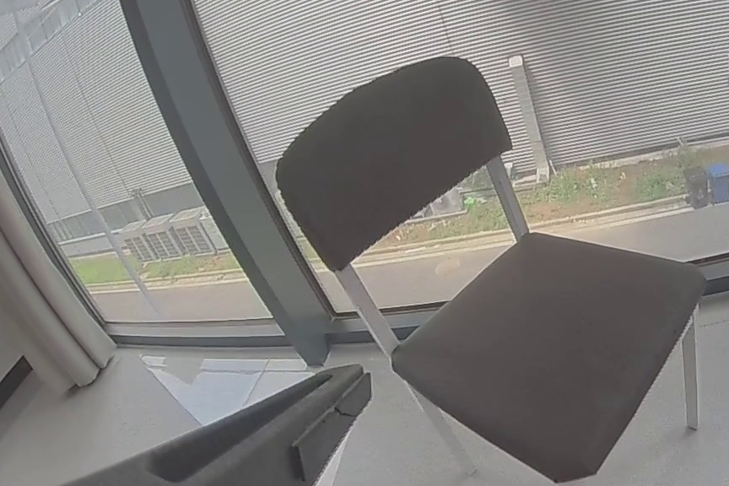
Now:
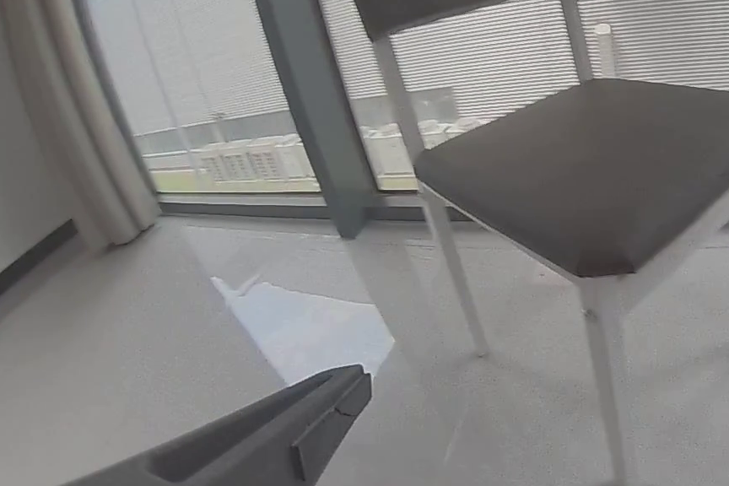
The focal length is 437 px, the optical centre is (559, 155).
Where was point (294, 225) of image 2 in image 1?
[255, 354]
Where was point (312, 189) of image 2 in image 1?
[265, 314]
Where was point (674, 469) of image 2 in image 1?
out of view
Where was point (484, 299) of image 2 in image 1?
hidden
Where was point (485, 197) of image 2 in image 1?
[469, 412]
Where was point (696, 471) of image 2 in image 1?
out of view
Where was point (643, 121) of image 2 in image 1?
[581, 308]
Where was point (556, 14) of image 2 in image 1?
hidden
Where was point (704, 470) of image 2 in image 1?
out of view
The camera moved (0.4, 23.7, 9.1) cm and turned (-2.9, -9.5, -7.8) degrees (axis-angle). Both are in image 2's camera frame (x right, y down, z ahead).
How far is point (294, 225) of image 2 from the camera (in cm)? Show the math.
Same point in image 1: (255, 354)
Lens distortion: too large to triangulate
Depth by eye ~ 127.6 cm
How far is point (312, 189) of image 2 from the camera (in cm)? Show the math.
Same point in image 1: (265, 314)
Lens distortion: too large to triangulate
Depth by eye ~ 133.0 cm
